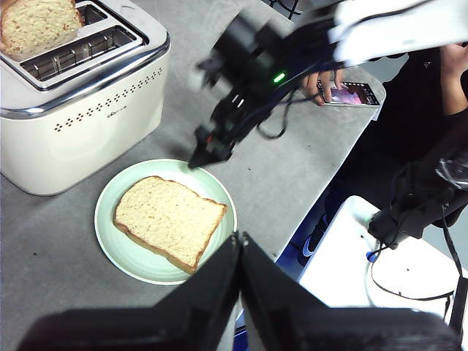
If you ran a tape measure from the lens to each object, which of the toaster or the phone would give the smaller reading?
Options: the phone | the toaster
Answer:
the toaster
Which of the two gets the smaller horizontal pixel coordinate, the phone or the toaster?
Options: the phone | the toaster
Answer:
the toaster
From the camera's view, which side of the toaster should I push, left or right, to slide it toward the phone?
Options: right | left
Answer:
left
Does moving the plate @ (147, 266) to the image centre require decreasing its x-coordinate?
Options: no | yes
Answer:
no
Between saying the plate @ (147, 266) is on the photo's right and saying it is on the photo's left, which is accurate, the first or the second?
Options: the first | the second
Answer:
the second
